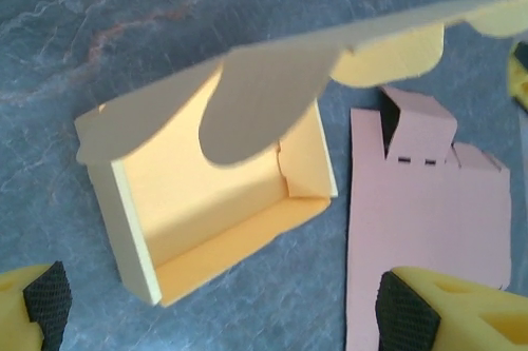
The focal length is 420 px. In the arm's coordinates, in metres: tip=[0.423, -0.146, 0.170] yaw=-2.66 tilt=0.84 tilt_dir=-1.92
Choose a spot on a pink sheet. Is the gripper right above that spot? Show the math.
Pink sheet: pixel (431, 210)
Spot straight below the gripper: (37, 217)
Offset right in the image ≈ 0.382 m
Offset up in the image ≈ -0.026 m
Image right, in the arm's axes = (cos(yaw), sin(yaw)) = (cos(-2.66), sin(-2.66)) = (-0.886, -0.463)
Image up, in the arm's axes = (-sin(yaw), cos(yaw)) = (0.463, -0.886)
Move = offset right · image right + offset up · image up = 0.382 · (-0.886, -0.463) + (-0.026) · (0.463, -0.886) = (-0.350, -0.154) m
Target = tip + move = (0.423, -0.146) + (-0.350, -0.154) = (0.073, -0.300) m
Length of the move = √((-0.350)² + (-0.154)²) = 0.382 m
Lined up (within 0.02 m)? 0.382 ≥ 0.02, so no
